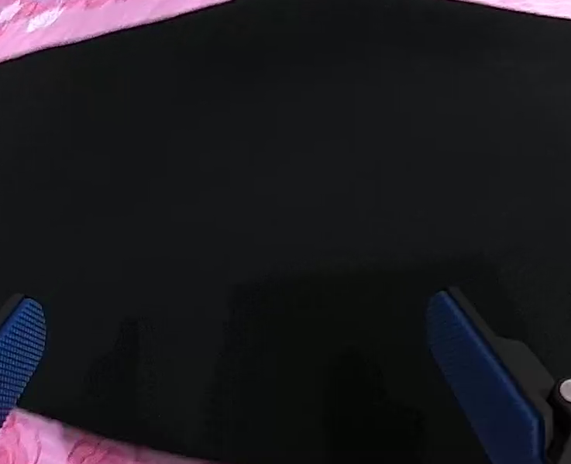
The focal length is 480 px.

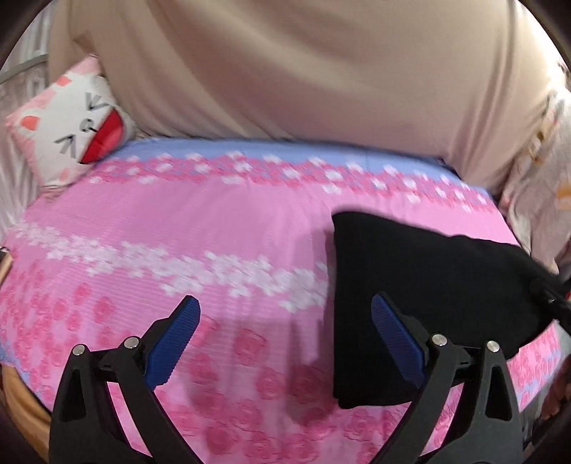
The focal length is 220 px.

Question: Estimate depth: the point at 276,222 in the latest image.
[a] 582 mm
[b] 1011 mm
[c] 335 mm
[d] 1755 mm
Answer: c

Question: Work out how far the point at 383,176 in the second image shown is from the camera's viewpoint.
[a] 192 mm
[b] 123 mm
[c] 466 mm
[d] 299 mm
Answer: c

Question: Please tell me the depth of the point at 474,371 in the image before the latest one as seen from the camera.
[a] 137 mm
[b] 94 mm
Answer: b

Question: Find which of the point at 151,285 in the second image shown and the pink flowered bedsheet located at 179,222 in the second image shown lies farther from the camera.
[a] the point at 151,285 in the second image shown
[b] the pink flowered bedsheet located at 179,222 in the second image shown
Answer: b

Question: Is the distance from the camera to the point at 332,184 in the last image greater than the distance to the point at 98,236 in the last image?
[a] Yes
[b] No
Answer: a

